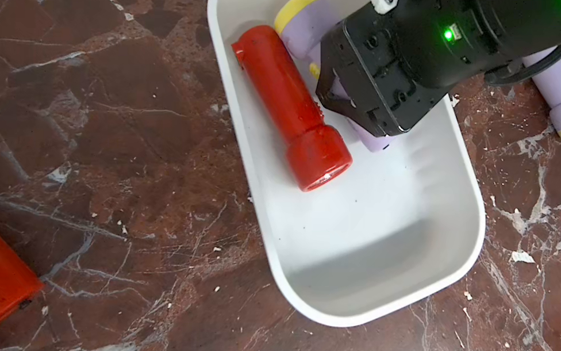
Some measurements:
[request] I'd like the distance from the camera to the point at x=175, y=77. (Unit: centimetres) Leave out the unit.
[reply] 31.9
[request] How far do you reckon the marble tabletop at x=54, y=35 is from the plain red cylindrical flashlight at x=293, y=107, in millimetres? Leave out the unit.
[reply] 173
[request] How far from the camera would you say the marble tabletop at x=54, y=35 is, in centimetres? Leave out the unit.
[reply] 31.2
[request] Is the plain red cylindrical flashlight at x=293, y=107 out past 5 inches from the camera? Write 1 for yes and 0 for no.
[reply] 1
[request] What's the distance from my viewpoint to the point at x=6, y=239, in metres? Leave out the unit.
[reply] 0.279
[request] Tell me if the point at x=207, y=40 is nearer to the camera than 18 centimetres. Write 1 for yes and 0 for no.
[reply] 0
